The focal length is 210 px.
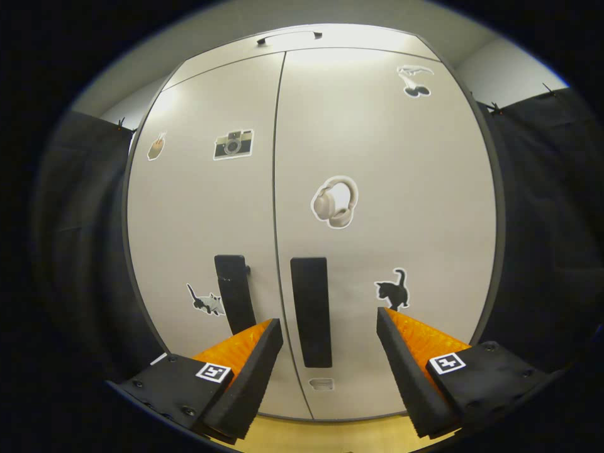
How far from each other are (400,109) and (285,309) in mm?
295

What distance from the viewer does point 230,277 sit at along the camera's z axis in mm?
170

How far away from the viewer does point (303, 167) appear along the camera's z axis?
7.83 inches

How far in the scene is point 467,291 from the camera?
175mm

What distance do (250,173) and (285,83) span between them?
146 millimetres

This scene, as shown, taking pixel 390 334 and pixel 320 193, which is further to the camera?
pixel 320 193

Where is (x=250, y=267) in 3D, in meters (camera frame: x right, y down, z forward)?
(-0.058, 0.051, 0.214)

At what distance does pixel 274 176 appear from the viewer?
0.678ft

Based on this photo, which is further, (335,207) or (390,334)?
(335,207)

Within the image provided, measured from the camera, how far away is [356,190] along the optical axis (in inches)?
7.53

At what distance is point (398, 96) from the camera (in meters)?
0.175

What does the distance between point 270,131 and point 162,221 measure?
200 mm

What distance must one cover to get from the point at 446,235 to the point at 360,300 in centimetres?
12.5

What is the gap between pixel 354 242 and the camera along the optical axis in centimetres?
19.4

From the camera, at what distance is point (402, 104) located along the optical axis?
0.175 m

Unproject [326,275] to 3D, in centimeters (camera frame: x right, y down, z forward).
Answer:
(2.1, 4.7, 16.5)

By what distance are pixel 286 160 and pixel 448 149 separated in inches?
7.29

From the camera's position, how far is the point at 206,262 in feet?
0.738

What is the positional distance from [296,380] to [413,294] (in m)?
0.232

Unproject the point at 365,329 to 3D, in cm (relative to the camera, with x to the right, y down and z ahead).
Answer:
(7.2, 13.8, 19.9)
